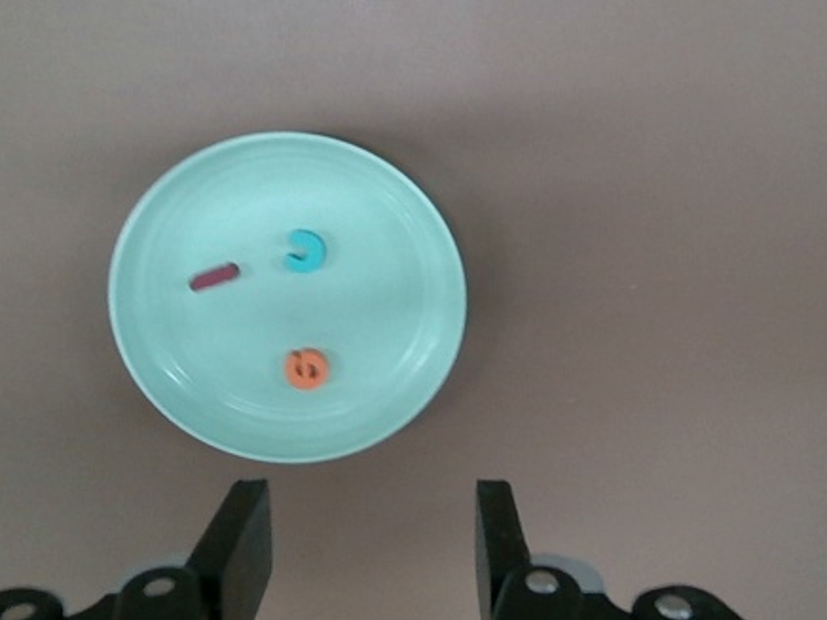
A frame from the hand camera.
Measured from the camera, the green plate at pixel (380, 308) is 43.8 centimeters away.
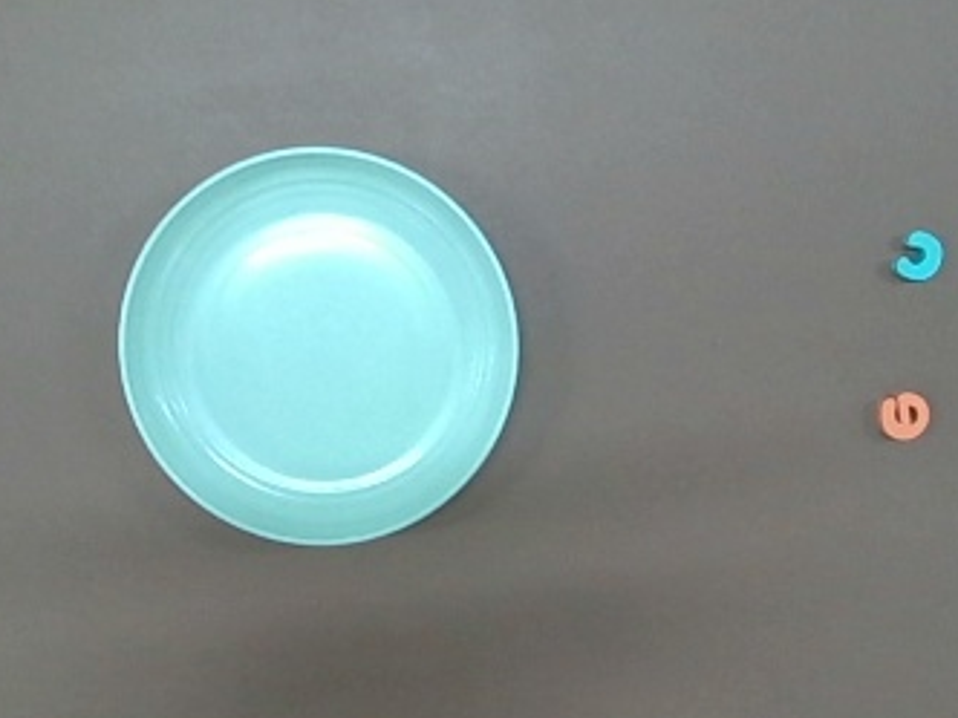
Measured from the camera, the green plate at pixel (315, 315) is 57.1 centimeters away.
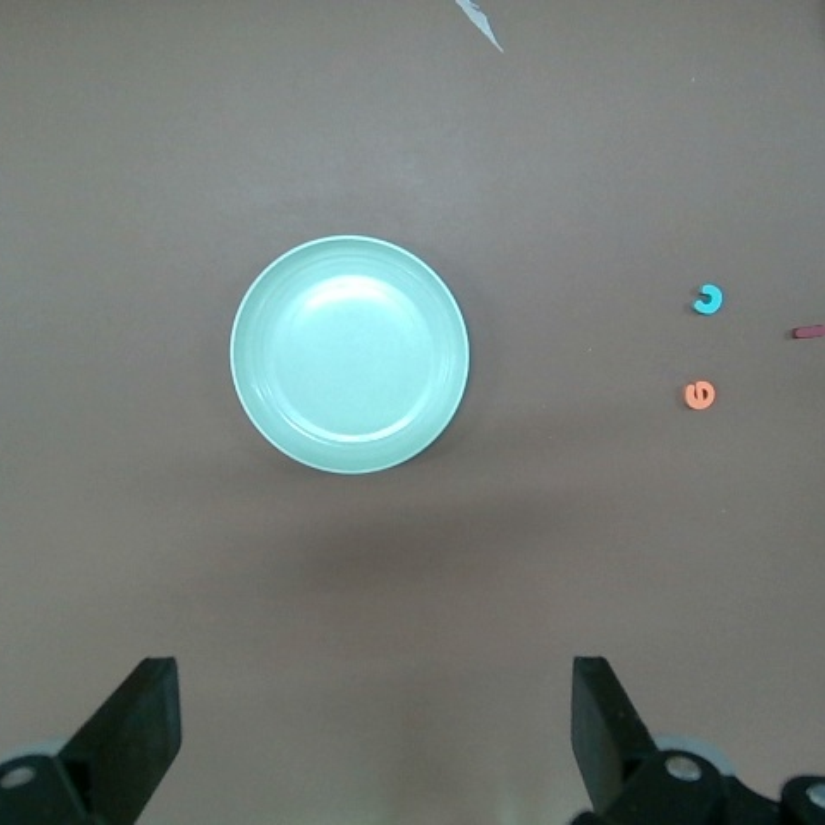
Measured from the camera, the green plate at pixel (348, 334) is 56.9 centimeters away.
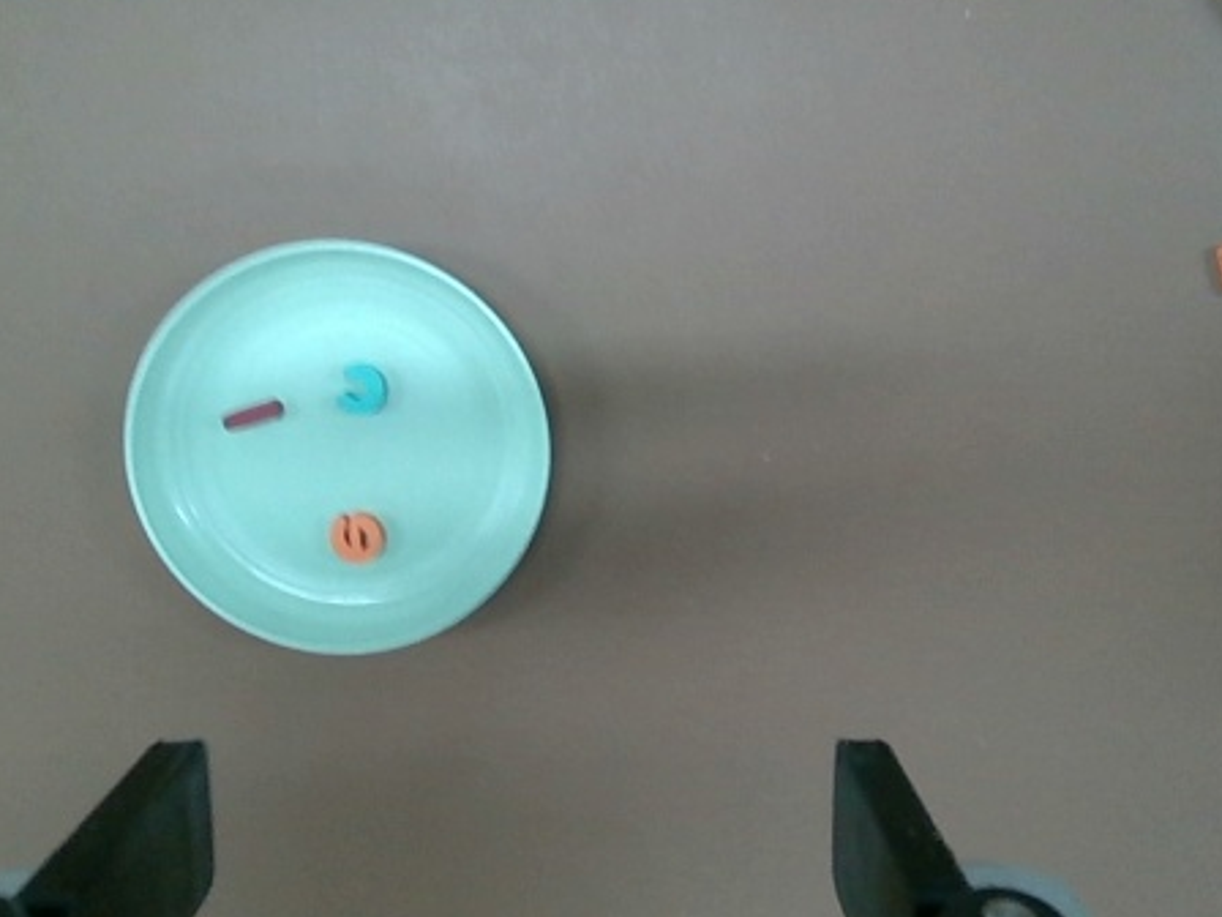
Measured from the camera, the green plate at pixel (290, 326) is 50.5 centimeters away.
